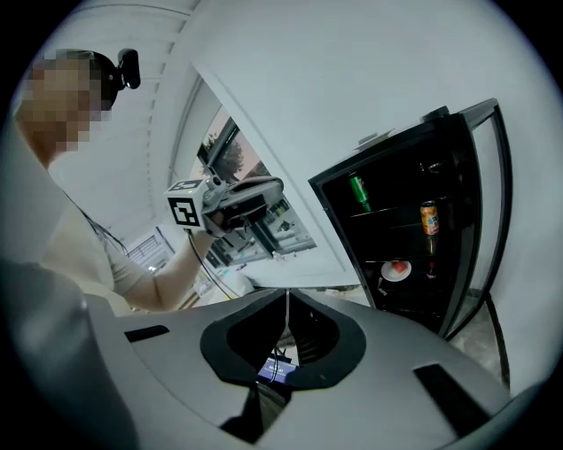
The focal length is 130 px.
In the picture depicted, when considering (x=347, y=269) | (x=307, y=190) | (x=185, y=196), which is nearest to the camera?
(x=185, y=196)

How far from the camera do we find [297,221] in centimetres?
136.3

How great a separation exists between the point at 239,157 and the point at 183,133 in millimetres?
938

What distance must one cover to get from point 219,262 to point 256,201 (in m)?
3.020

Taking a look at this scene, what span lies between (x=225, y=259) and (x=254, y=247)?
1060 millimetres

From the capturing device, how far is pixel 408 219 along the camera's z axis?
430 millimetres

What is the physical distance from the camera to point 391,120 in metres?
0.380

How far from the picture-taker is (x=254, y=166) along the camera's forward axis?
1.206 m

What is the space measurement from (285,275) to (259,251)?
757 mm

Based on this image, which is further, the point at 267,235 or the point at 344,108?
the point at 267,235

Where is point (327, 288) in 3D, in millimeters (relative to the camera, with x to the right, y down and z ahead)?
(437, 607, 1170)

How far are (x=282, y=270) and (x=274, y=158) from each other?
1.106 meters

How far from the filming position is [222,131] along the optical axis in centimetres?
109.3

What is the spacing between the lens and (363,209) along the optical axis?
0.449 m

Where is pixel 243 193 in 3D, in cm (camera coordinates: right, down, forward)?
(-5.9, -4.9, 20.1)

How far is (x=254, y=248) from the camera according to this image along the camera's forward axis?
6.753 feet

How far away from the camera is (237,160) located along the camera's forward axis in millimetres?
1254

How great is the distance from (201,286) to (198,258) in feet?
8.585

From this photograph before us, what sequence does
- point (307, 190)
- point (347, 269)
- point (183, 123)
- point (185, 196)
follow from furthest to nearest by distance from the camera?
point (183, 123) > point (347, 269) > point (307, 190) > point (185, 196)

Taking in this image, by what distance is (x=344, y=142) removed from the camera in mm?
542

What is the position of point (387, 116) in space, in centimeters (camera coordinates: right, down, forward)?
(44.8, -46.6, 38.0)

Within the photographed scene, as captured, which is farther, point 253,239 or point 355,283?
point 253,239

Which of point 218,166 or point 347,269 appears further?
point 218,166
